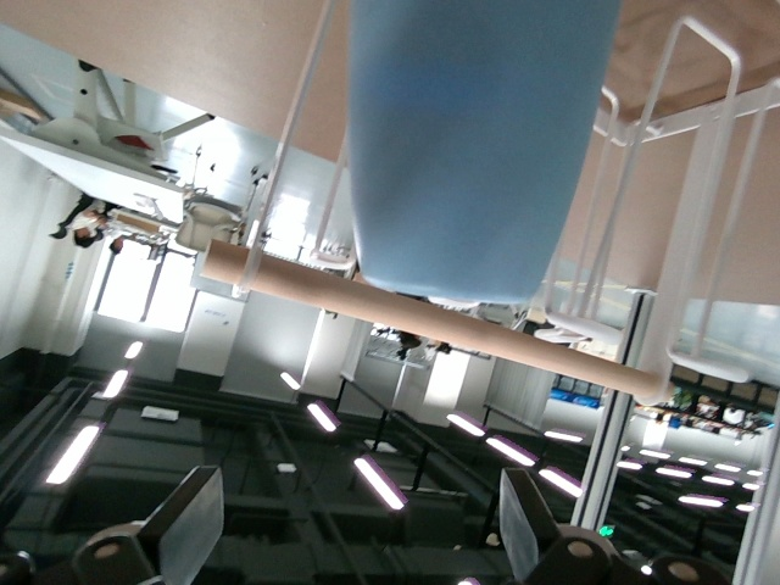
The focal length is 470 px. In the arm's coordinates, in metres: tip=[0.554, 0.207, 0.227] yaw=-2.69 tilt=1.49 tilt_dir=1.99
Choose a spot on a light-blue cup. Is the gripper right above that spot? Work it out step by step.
Light-blue cup: pixel (482, 146)
Where the gripper would land: (438, 213)
Error right in the image ≈ 0.008 m
Error up in the image ≈ 0.005 m
Image right, in the arm's axes = (cos(yaw), sin(yaw)) = (cos(-2.69), sin(-2.69)) = (-0.900, -0.436)
Image up, in the arm's axes = (-sin(yaw), cos(yaw)) = (0.436, -0.900)
Move = error right · image right + error up · image up = 0.008 · (-0.900, -0.436) + 0.005 · (0.436, -0.900) = (-0.005, -0.008) m
Goal = tip + move = (0.554, 0.207) + (-0.005, -0.008) = (0.549, 0.199) m
Distance to move = √((-0.005)² + (-0.008)²) = 0.009 m
Lined up (within 0.02 m)? 0.009 < 0.02, so yes
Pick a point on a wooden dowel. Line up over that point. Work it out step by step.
Wooden dowel: pixel (366, 302)
Where the gripper would land: (438, 213)
Error right in the image ≈ -0.017 m
Error up in the image ≈ -0.019 m
Image right, in the arm's axes = (cos(yaw), sin(yaw)) = (cos(-2.69), sin(-2.69)) = (-0.900, -0.436)
Image up, in the arm's axes = (-sin(yaw), cos(yaw)) = (0.436, -0.900)
Move = error right · image right + error up · image up = -0.017 · (-0.900, -0.436) + (-0.019) · (0.436, -0.900) = (0.007, 0.025) m
Goal = tip + move = (0.554, 0.207) + (0.007, 0.025) = (0.561, 0.232) m
Distance to move = √(0.007² + 0.025²) = 0.026 m
Already lined up (within 0.02 m)? 0.026 ≥ 0.02, so no
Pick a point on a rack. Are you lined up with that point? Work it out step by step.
Rack: pixel (695, 232)
Where the gripper would land: (438, 213)
Error right in the image ≈ 0.142 m
Error up in the image ≈ -0.094 m
Image right, in the arm's axes = (cos(yaw), sin(yaw)) = (cos(-2.69), sin(-2.69)) = (-0.900, -0.436)
Image up, in the arm's axes = (-sin(yaw), cos(yaw)) = (0.436, -0.900)
Move = error right · image right + error up · image up = 0.142 · (-0.900, -0.436) + (-0.094) · (0.436, -0.900) = (-0.169, 0.023) m
Goal = tip + move = (0.554, 0.207) + (-0.169, 0.023) = (0.385, 0.230) m
Distance to move = √((-0.169)² + 0.023²) = 0.171 m
Lined up (within 0.02 m)? 0.171 ≥ 0.02, so no
